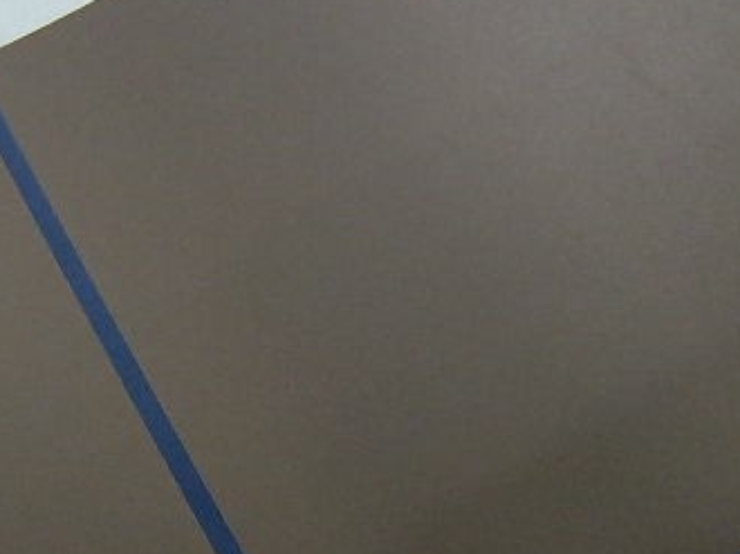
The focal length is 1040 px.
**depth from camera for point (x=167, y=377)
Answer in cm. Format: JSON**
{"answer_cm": 46}

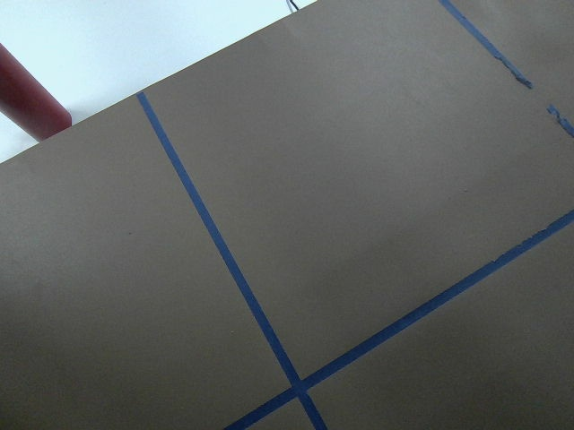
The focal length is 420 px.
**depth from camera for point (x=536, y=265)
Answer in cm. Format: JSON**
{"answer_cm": 42}

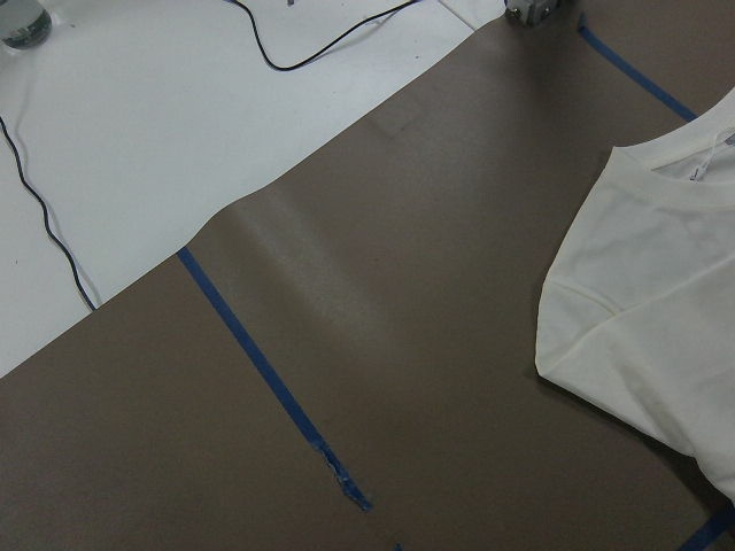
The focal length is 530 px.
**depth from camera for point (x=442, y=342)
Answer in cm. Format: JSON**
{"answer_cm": 40}

